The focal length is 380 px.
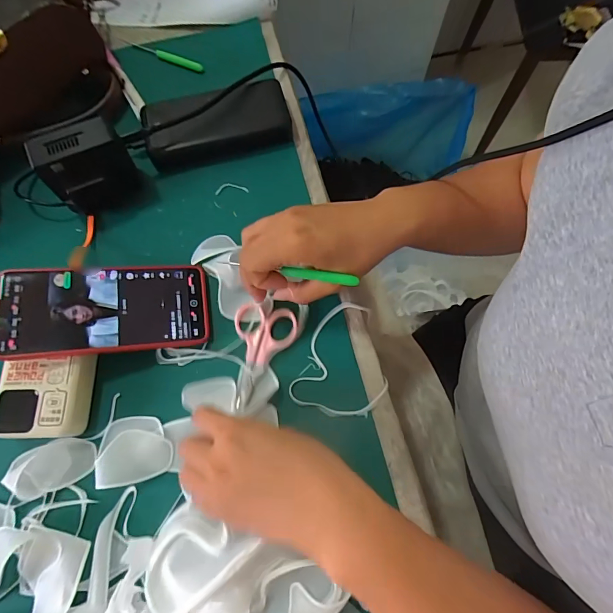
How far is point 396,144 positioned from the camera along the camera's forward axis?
1152 mm

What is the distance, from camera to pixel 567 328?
0.711ft

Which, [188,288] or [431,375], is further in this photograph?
[431,375]

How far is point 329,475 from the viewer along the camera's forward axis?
23.6cm

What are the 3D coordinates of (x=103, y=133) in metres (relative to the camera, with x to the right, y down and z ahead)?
(-0.184, -0.157, 0.348)

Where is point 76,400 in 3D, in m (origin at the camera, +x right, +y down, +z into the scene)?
(-0.190, 0.078, 0.318)

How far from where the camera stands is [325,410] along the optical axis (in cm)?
33.8

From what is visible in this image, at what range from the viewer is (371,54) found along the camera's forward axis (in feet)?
4.255

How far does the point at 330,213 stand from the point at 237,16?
1.166ft

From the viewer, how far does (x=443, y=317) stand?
560 millimetres

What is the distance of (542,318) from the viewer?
234 mm

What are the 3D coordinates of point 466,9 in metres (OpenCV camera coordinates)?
(0.562, -1.044, 1.349)

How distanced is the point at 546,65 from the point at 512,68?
790 mm

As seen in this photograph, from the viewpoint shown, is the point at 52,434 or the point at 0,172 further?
the point at 0,172

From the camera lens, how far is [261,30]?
47.3 centimetres

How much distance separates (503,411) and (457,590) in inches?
4.42

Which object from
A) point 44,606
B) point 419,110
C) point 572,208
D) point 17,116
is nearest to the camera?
point 572,208

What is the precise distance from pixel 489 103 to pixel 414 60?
1.374 feet

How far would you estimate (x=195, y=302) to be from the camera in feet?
1.187

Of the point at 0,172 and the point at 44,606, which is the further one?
the point at 0,172

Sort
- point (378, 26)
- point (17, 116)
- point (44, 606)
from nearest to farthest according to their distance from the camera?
point (44, 606) → point (17, 116) → point (378, 26)

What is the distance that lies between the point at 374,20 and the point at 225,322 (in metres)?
1.197

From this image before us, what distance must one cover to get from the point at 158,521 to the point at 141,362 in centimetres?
13.4
